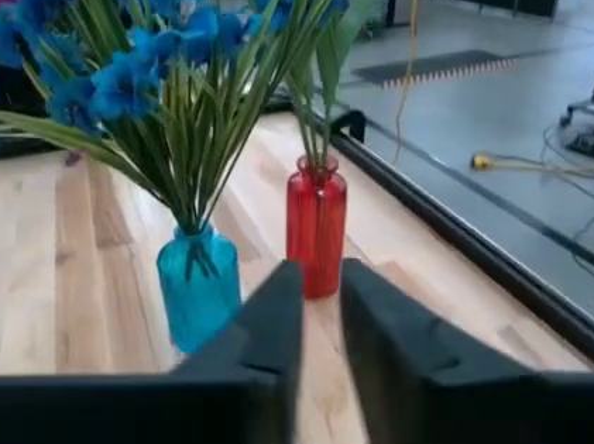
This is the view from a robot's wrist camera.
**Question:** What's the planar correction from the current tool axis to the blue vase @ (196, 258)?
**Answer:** Left: 0.072 metres; down: 0.105 metres.

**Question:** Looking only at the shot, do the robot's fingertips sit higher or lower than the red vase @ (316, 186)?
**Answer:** Lower.

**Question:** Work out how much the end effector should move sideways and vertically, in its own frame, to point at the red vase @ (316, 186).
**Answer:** Right: 0.022 metres; down: 0.065 metres.

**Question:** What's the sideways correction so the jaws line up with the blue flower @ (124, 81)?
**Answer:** Left: 0.088 metres.

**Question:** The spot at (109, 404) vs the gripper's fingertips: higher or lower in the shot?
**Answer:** Lower.

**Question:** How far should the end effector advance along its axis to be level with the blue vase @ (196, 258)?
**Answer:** 0.214 metres.

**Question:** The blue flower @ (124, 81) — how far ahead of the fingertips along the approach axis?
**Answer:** 0.140 metres.

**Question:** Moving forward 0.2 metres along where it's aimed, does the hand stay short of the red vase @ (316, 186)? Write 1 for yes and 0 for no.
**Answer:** 1

